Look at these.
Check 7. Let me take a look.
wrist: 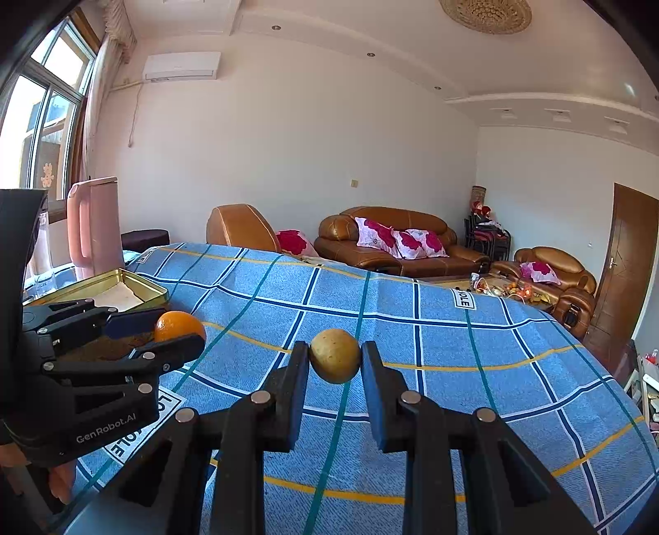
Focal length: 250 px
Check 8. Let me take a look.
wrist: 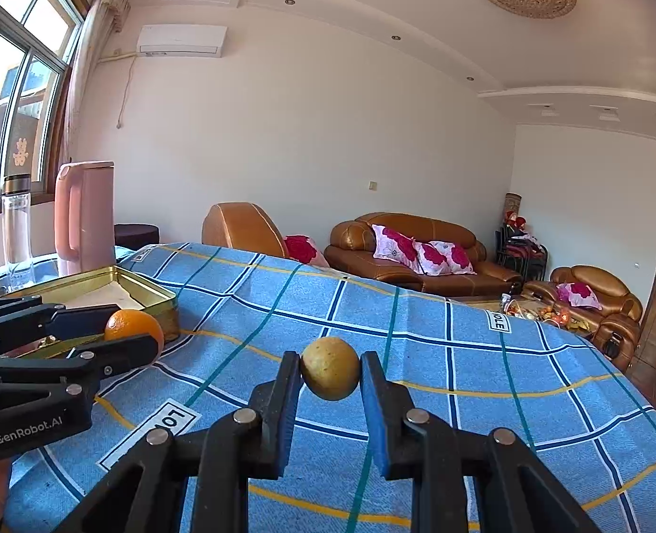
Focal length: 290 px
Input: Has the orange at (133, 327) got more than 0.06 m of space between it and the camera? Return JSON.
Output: {"value": true}
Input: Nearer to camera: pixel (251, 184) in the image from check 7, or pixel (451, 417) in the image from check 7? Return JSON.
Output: {"value": "pixel (451, 417) in the image from check 7"}
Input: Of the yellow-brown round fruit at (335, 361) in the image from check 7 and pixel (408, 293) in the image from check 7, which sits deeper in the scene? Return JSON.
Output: {"value": "pixel (408, 293) in the image from check 7"}
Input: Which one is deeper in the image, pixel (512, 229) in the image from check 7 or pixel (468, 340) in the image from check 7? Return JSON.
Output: {"value": "pixel (512, 229) in the image from check 7"}
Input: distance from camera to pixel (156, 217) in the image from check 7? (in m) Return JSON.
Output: {"value_m": 2.019}
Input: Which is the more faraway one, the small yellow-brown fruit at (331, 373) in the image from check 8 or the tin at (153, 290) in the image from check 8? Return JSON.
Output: {"value": "tin"}
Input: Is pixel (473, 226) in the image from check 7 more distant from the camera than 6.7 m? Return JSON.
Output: {"value": false}
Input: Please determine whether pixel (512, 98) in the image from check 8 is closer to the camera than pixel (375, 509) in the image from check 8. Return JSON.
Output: {"value": false}
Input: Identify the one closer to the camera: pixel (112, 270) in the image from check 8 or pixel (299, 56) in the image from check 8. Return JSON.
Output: {"value": "pixel (112, 270) in the image from check 8"}
